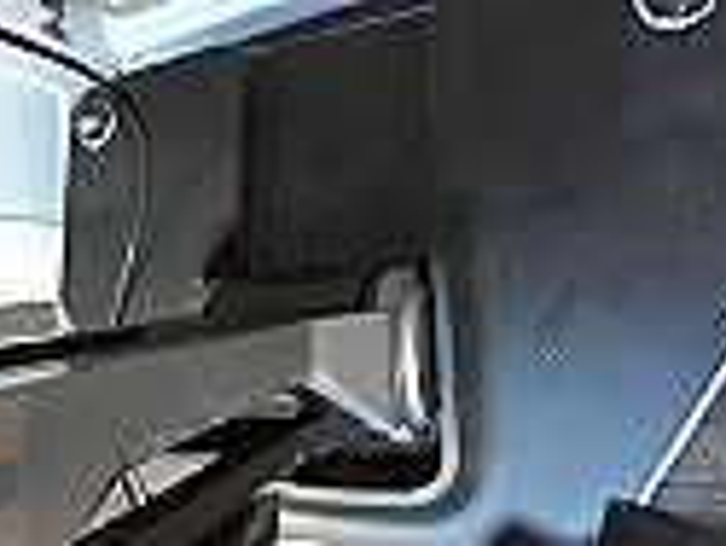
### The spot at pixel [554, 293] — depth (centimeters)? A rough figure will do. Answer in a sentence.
Relative to the camera, the spot at pixel [554, 293] sits at a depth of 37 cm.

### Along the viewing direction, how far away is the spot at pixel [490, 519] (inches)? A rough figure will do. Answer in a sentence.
Along the camera's viewing axis, the spot at pixel [490, 519] is 15 in out.

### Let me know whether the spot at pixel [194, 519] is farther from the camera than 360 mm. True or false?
False

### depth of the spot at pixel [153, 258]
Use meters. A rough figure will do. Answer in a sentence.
The camera is separated from the spot at pixel [153, 258] by 0.50 m.

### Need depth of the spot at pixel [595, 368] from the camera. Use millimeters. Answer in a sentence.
Measured from the camera, the spot at pixel [595, 368] is 357 mm away.

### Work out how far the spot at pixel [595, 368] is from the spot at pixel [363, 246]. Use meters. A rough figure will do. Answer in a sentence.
The direct distance between the spot at pixel [595, 368] and the spot at pixel [363, 246] works out to 0.21 m.

